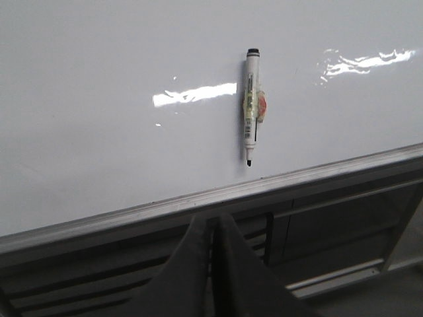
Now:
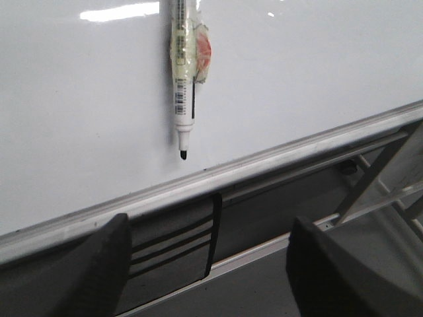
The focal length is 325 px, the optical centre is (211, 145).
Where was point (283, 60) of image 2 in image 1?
[312, 111]
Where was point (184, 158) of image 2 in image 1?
[249, 165]
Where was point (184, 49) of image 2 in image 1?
[251, 102]
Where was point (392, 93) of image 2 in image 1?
[395, 136]
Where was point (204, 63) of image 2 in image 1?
[262, 111]
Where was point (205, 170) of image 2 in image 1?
[261, 178]
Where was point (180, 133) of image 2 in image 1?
[247, 149]
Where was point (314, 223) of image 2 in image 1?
[360, 265]
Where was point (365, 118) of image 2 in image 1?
[376, 153]
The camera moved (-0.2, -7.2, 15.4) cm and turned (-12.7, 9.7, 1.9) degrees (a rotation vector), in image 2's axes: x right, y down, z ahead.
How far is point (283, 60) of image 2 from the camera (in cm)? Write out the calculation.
Match in image 1: (312, 111)
Lens distortion: small
Without the rotation = (312, 111) rotated by (12.7, -9.7, -1.9) degrees = (255, 35)
Disparity in x = 255 − 283 = -28 px
Pixels from centre = 255 − 211 = 44 px
Depth = (focal length × move right − pixels from centre × move ahead) / disparity = (325 × (-0.2) − 44 × 15.4) / (-28) = (-65 − 677.6) / (-28) = -742.6 / (-28) = 26.5 cm
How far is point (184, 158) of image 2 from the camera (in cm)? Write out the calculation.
Match in image 1: (249, 165)
Lens distortion: small
Without the rotation = (249, 165) rotated by (12.7, -9.7, -1.9) degrees = (193, 92)
Disparity in y = 92 − 158 = -66 px
Pixels from centre = 92 − 145 = -53 px
Depth = (focal length × move down − pixels from centre × move ahead) / disparity = (325 × (-7.2) − (-53) × 15.4) / (-66) = (-2340 − (-816.2)) / (-66) = -1523.8 / (-66) = 23.1 cm
